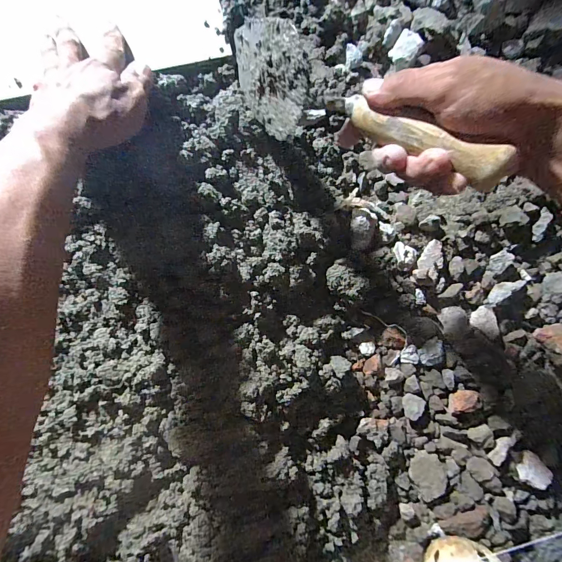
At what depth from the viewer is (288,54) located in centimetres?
26.1

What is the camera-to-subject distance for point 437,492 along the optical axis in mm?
416

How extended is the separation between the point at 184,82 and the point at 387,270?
0.316 metres

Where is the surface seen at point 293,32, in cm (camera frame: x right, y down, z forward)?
(1.0, -19.3, 25.3)

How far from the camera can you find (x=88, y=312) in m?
0.339

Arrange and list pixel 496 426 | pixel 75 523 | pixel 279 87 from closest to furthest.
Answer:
pixel 279 87 → pixel 75 523 → pixel 496 426

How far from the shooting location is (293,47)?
25.7 cm

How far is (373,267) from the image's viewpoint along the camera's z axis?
0.416 meters

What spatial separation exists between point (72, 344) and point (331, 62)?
44.2cm

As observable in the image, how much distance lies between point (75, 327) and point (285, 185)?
0.270 metres

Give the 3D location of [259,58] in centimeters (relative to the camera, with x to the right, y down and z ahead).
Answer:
(-2.0, -20.6, 30.3)

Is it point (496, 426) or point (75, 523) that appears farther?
point (496, 426)

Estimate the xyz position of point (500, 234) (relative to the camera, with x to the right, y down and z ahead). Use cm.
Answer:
(28.5, -6.1, 42.4)

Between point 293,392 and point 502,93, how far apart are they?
30.8cm

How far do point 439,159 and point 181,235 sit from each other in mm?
268

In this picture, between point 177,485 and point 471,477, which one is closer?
point 177,485

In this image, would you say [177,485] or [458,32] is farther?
[458,32]

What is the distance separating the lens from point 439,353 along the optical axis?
16.54 inches

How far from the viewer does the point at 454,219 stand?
0.421m

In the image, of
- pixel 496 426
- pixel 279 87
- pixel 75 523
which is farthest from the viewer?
pixel 496 426

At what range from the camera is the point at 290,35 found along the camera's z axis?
0.254m

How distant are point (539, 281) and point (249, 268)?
38.6 centimetres

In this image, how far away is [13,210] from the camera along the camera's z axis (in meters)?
0.166
